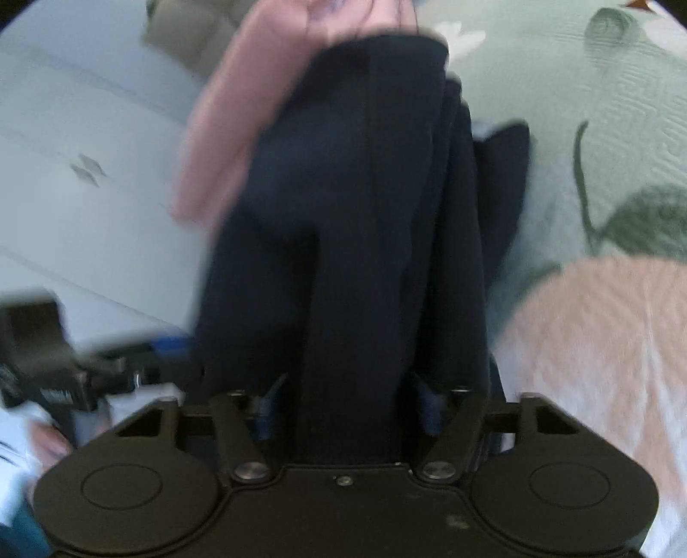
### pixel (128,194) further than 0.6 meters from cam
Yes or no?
yes

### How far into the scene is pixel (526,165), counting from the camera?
The depth is 0.168 meters.

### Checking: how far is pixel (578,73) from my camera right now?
Looks like 0.151 meters.

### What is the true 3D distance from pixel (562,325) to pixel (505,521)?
Roughly 0.119 meters in a straight line.

